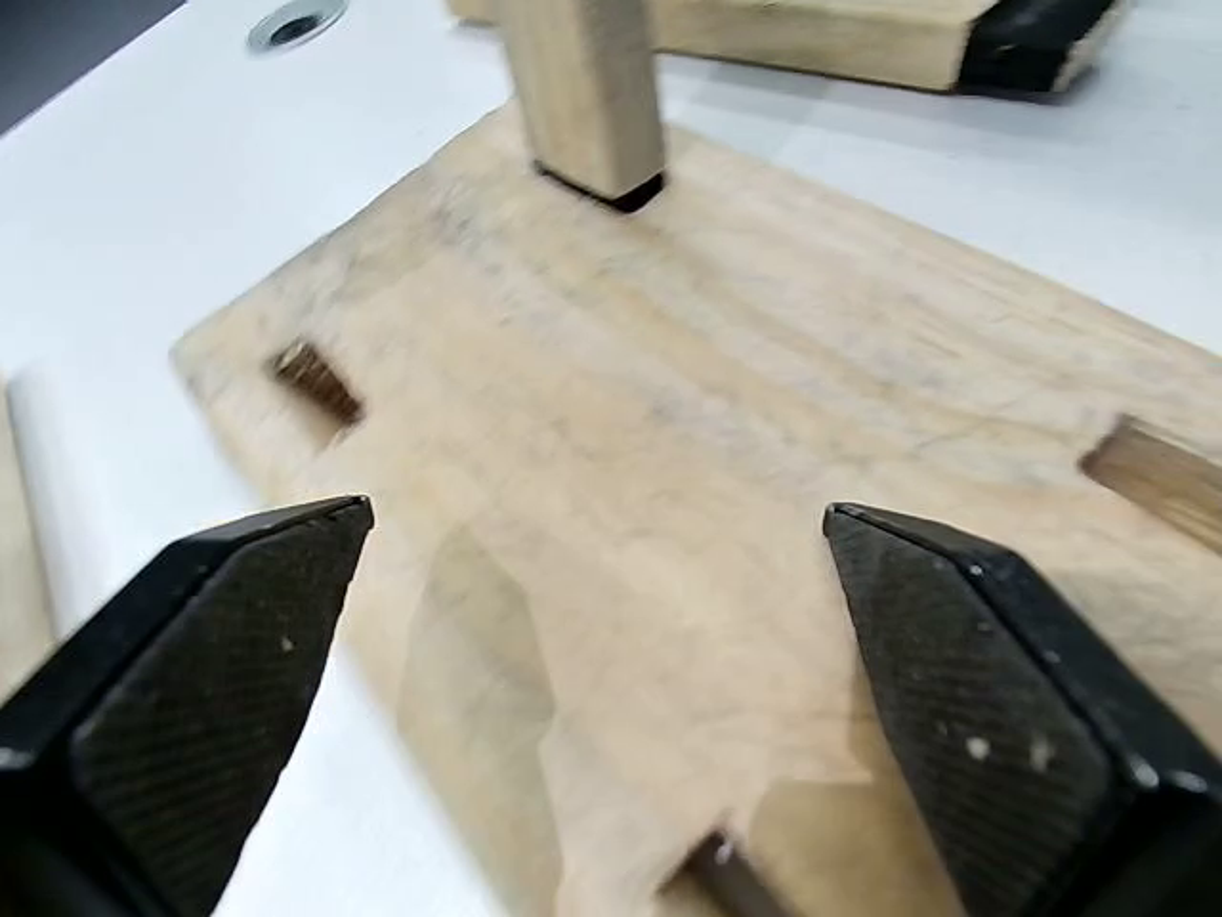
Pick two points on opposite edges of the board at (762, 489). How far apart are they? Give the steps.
Real size ≈ 16.2 cm
Endpoints: (398, 716), (1077, 294)
Size in the image = sqrt((1077 - 398)^2 + (716 - 294)^2) = 799 px
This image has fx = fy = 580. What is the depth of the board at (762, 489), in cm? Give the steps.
Distance = focal length * real size / size in the image = 580 * 16.2 / 799 = 11.8 cm
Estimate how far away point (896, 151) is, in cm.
17.6
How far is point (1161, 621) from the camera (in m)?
0.09
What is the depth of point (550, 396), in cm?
13.3
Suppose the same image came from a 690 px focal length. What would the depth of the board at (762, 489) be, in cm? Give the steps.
Distance = focal length * real size / size in the image = 690 * 16.2 / 799 = 14.0 cm
